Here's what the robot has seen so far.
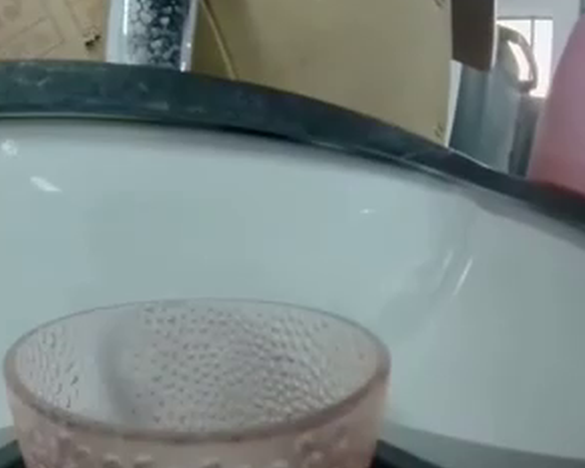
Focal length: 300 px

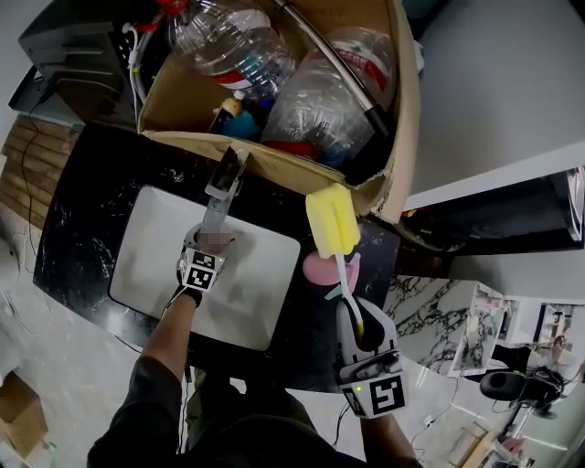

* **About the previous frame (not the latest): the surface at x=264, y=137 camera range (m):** 0.110
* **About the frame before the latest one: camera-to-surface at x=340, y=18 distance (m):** 0.216
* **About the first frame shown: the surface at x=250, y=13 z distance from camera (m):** 0.183
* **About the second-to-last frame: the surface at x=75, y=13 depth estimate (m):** 0.128
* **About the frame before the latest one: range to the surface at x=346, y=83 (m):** 0.246
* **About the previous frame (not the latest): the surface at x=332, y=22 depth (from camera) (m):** 0.215
